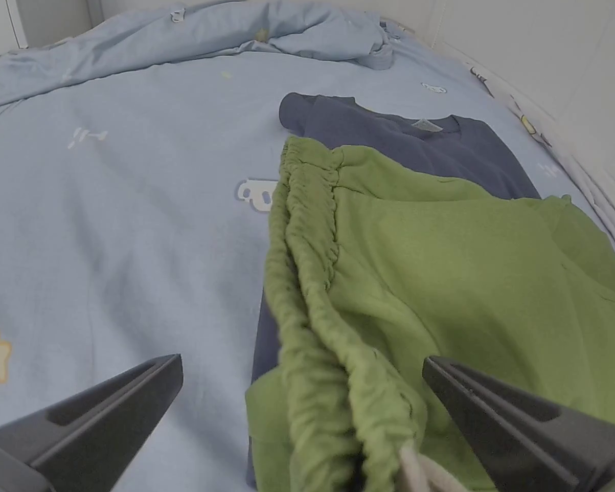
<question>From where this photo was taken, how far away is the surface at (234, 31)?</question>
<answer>roughly 39.9 cm</answer>
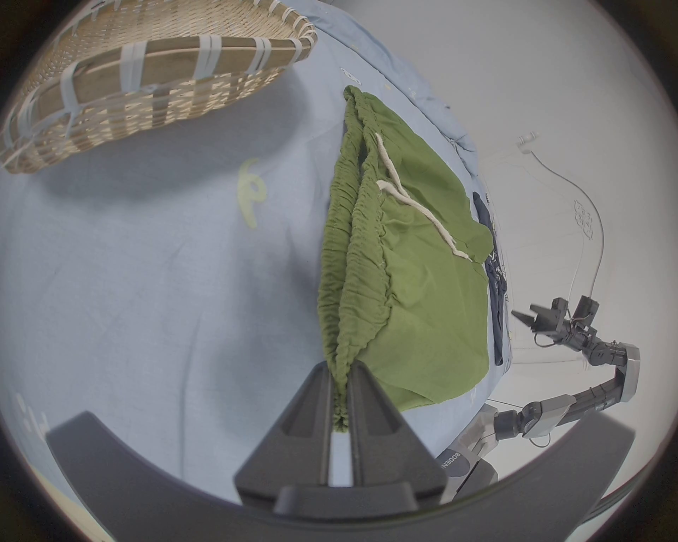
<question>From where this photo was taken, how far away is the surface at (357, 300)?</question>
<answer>roughly 9.6 cm</answer>
